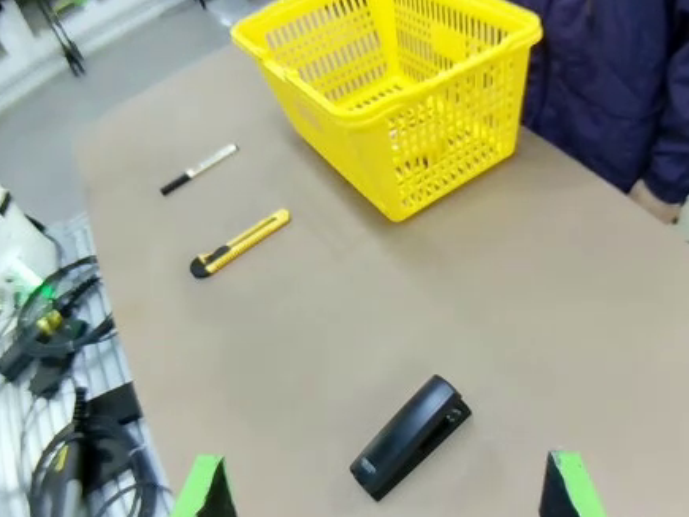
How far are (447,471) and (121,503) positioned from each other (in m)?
0.472

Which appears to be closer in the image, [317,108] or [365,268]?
[317,108]

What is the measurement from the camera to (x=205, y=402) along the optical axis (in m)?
0.588

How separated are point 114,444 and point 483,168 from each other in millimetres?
620

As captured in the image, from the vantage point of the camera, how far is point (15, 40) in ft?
11.494

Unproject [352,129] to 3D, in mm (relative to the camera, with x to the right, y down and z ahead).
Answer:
(7, -121, 531)

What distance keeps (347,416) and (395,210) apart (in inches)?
9.59

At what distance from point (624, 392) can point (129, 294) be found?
61.0 centimetres

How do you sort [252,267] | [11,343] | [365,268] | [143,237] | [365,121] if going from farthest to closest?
[11,343] → [143,237] → [252,267] → [365,268] → [365,121]

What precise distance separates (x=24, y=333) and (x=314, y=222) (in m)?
0.594

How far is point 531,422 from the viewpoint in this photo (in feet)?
1.579

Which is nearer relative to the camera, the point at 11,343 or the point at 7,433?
the point at 7,433

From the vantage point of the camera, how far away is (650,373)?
47.5 cm

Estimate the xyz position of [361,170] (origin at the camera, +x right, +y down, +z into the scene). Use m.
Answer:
(0.019, -0.100, 0.648)

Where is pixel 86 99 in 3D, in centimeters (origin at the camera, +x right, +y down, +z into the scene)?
(-166.4, -103.0, 335.0)

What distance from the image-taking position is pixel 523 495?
440 millimetres

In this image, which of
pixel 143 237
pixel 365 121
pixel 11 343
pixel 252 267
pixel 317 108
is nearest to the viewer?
pixel 365 121

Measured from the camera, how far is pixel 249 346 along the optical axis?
62.3 centimetres

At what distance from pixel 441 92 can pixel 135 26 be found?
4.158 m

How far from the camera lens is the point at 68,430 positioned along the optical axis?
0.752 meters

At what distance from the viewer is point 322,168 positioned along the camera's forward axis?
0.791 meters

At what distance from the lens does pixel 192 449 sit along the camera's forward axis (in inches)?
21.80

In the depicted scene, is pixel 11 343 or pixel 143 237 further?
pixel 11 343
